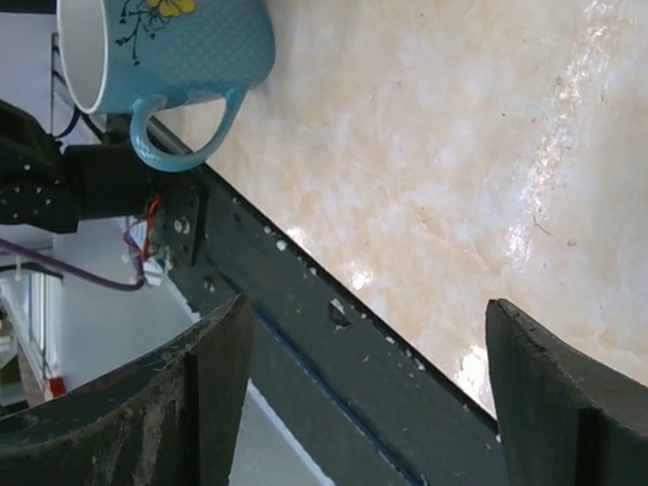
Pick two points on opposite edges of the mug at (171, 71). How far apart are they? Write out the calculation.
Actual size ≈ 10.9 cm
Edge pixels: (57, 30), (243, 97)
Size in pixels = √((243 - 57)² + (97 - 30)²) = 198 px
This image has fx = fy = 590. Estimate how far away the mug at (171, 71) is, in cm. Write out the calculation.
Distance = focal length × actual size / size in pixels = 590 × 10.9 / 198 = 32.5 cm
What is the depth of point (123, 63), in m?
0.29
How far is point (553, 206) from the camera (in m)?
0.23
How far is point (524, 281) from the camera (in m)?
0.25
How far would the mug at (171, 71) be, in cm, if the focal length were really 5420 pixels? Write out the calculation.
Distance = focal length × actual size / size in pixels = 5420 × 10.9 / 198 = 298.4 cm
